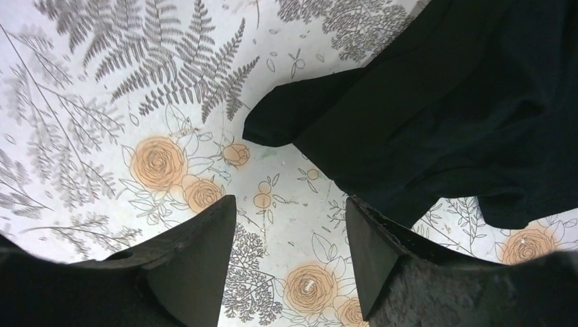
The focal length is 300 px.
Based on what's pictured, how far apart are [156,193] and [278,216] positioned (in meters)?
0.091

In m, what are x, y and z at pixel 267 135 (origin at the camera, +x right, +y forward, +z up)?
(-0.017, 0.208, 0.022)

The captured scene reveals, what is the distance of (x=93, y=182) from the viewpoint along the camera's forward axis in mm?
214

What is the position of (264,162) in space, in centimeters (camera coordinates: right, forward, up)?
(-2.0, 21.6, 0.3)

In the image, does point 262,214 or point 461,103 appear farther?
point 262,214

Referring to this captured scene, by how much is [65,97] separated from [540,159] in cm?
34.6

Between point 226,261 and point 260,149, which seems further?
point 260,149

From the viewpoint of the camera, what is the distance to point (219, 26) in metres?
0.207

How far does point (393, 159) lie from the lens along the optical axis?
0.189 metres

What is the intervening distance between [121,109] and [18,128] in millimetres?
75

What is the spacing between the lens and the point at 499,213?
0.218 meters

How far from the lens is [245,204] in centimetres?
21.8

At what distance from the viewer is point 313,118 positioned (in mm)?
200

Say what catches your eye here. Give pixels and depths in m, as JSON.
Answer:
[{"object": "table", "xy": [101, 101], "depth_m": 0.209}, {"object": "underwear", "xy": [443, 101], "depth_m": 0.165}]

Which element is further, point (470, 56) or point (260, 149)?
point (260, 149)

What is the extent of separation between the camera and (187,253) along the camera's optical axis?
0.081 metres

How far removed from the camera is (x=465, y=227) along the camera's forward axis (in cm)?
22.4

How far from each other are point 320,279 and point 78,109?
21.6 centimetres
